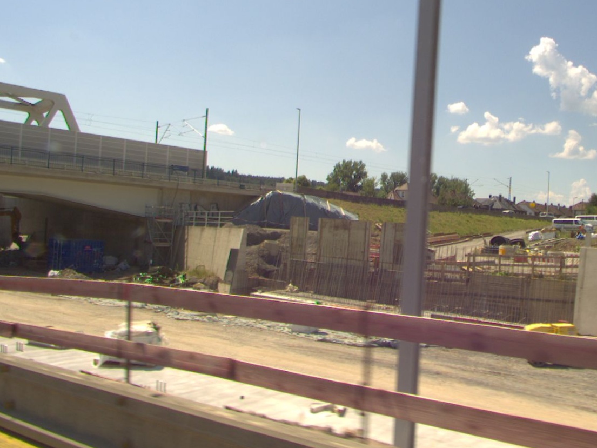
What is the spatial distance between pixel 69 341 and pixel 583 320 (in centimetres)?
2132

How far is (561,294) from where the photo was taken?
90.5ft

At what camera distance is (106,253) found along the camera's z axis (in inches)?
2156

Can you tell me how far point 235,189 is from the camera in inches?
2066

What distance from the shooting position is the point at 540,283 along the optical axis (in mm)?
28342

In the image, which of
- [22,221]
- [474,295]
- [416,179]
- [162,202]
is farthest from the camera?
[22,221]

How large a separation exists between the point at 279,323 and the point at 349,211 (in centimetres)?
3579

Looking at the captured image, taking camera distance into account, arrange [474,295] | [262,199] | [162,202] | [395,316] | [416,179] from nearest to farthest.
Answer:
[416,179] < [395,316] < [474,295] < [162,202] < [262,199]

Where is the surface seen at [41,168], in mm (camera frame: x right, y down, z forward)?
(-18868, -3992, 43041)

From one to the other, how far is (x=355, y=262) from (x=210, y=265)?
1274cm

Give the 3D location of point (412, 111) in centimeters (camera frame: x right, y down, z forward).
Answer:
(141, -134, 643)

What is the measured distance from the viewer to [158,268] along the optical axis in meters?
42.8

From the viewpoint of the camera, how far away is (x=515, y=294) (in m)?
29.2

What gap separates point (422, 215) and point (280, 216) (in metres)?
47.3

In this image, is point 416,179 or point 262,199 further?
point 262,199

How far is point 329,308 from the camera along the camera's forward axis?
103 ft

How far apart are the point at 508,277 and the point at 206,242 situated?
2399 centimetres

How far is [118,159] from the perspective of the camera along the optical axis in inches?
2341

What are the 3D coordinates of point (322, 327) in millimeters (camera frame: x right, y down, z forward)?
(1080, 4250, 22737)

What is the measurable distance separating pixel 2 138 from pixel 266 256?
28.2 m

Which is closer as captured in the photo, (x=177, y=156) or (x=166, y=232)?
(x=166, y=232)

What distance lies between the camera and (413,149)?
6505 millimetres

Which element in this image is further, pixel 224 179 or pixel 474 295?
pixel 224 179
